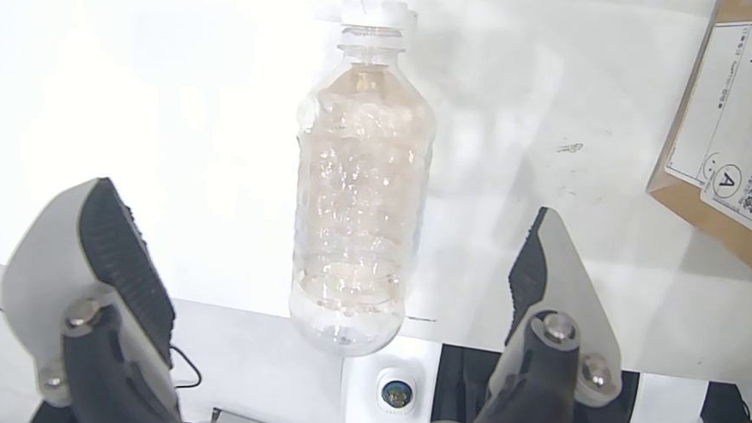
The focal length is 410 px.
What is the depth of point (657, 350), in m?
0.263
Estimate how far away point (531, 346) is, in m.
0.083
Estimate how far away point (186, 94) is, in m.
0.247
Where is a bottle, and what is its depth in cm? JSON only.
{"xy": [367, 125], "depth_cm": 18.0}
